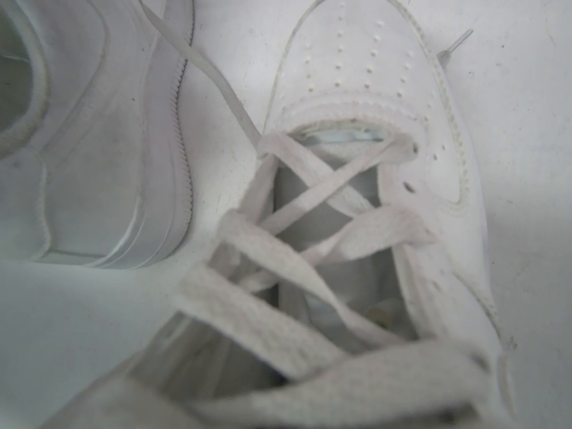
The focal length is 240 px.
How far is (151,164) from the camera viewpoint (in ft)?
0.475

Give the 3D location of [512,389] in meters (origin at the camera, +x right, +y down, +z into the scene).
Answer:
(0.100, 0.072, 0.095)

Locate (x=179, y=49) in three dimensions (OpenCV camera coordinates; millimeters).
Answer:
(-75, -110, 183)

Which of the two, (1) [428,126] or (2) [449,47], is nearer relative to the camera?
(1) [428,126]

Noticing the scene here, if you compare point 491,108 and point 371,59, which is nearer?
point 371,59

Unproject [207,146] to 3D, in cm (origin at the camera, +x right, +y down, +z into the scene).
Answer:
(-5.2, -4.3, 17.2)

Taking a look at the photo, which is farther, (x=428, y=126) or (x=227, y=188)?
(x=227, y=188)

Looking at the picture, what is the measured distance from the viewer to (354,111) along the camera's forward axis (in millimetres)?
72

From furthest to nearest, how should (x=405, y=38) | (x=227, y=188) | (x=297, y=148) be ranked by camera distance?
(x=227, y=188) → (x=405, y=38) → (x=297, y=148)

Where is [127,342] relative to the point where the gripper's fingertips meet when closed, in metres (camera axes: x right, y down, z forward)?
(-0.116, 0.028, 0.077)

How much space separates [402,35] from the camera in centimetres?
9.2

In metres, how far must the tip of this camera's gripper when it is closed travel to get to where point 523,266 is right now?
0.106

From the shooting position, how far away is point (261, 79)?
0.167m

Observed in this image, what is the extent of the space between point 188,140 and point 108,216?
0.241 feet

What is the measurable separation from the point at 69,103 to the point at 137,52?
5.2cm

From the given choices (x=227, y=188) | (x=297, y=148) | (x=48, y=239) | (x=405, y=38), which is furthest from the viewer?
(x=227, y=188)

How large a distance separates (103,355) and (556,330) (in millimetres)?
264

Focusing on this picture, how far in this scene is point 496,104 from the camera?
0.117 meters

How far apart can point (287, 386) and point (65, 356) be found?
0.740 ft

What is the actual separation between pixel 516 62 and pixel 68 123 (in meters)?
0.215

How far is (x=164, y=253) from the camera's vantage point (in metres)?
0.165

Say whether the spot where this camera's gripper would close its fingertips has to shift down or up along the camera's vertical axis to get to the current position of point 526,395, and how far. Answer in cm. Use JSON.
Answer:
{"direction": "down", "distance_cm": 2.0}

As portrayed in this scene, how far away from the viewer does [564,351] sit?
9.1 cm

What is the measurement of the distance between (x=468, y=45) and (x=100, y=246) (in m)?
0.220

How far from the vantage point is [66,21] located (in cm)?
10.8

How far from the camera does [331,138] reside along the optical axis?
75 millimetres

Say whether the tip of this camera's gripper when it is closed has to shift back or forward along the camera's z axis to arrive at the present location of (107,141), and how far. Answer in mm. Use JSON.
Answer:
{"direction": "forward", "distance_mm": 31}
